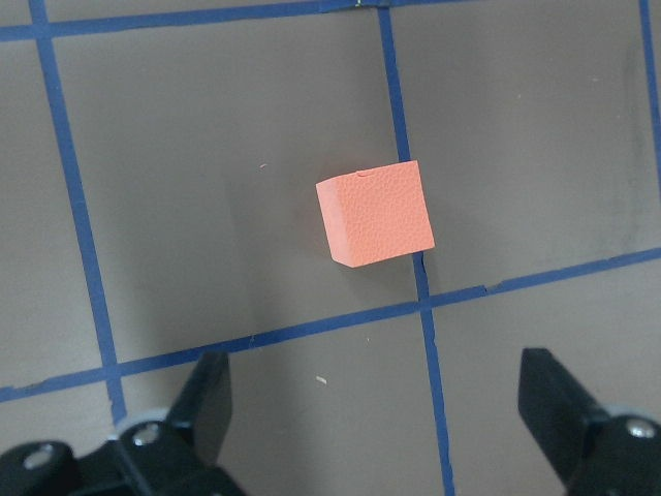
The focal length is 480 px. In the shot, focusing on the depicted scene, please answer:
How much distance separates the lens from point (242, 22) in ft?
1.146

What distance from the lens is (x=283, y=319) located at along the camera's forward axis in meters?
0.357

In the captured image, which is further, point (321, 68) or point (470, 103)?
point (470, 103)

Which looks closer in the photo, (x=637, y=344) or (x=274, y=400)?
(x=274, y=400)

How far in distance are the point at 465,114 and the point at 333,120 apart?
10.8cm

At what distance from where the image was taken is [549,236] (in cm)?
39.9

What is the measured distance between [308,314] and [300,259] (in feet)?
0.137

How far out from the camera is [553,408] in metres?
0.120

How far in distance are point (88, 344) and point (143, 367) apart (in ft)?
0.130

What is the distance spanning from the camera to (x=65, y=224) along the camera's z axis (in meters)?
0.326

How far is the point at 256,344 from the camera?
354mm

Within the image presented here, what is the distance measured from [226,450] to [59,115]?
0.263 metres

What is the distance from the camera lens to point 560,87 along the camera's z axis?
40.0 cm

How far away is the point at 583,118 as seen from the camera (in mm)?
404

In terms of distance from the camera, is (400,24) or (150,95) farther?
(400,24)

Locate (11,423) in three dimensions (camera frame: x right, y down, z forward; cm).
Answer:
(-21.5, 11.6, 31.9)

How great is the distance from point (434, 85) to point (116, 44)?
23.6cm

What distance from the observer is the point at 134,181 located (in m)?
0.334

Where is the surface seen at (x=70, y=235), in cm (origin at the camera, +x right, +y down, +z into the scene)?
(-17.9, -1.0, 32.6)

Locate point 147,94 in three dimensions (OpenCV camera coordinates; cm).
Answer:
(-13.1, -10.9, 33.7)

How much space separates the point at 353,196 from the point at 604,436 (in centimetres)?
24.3

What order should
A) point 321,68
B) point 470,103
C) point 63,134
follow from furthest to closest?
1. point 470,103
2. point 321,68
3. point 63,134

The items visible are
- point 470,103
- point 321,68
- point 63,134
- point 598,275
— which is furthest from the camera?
point 598,275
